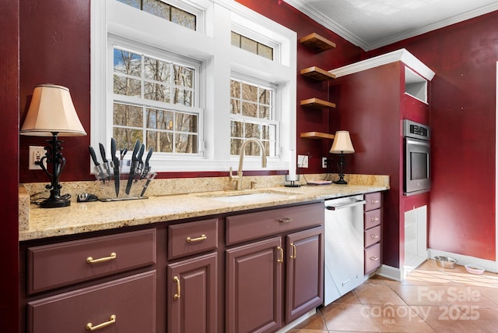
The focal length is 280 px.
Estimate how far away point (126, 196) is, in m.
1.650
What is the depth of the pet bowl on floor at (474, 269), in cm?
292.6
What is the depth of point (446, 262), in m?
3.076
